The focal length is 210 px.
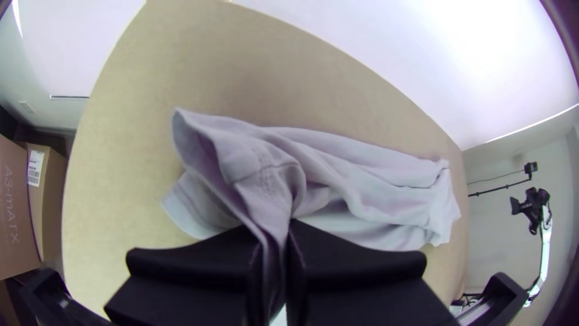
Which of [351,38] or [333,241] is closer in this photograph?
[333,241]

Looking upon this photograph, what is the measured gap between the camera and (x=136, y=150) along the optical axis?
0.477 feet

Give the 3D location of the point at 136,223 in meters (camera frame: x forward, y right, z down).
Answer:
(0.134, -0.110, 0.046)

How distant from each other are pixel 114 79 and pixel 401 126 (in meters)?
0.47

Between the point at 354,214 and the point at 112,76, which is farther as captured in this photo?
the point at 354,214

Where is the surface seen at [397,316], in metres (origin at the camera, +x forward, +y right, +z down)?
(0.028, 0.025, 0.031)

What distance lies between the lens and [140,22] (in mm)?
162

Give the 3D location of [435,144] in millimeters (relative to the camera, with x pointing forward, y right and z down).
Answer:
(474, 464, -60)

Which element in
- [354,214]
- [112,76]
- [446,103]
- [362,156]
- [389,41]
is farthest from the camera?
[446,103]

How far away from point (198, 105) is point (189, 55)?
2.48 inches

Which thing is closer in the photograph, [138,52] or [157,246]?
[157,246]

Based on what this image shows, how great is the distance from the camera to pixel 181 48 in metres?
0.18

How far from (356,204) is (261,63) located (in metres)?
0.19

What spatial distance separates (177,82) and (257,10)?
18.6cm

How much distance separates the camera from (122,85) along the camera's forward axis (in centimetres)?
14.6

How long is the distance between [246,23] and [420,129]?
454 mm

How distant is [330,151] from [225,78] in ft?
0.45

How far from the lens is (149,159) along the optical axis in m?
0.15

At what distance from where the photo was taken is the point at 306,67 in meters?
0.26

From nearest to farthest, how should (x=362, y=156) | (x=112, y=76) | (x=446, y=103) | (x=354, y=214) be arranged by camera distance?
1. (x=112, y=76)
2. (x=354, y=214)
3. (x=362, y=156)
4. (x=446, y=103)

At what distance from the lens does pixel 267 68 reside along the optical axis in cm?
23.0

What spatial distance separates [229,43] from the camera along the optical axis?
0.21m

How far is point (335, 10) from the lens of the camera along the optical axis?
10.01 inches
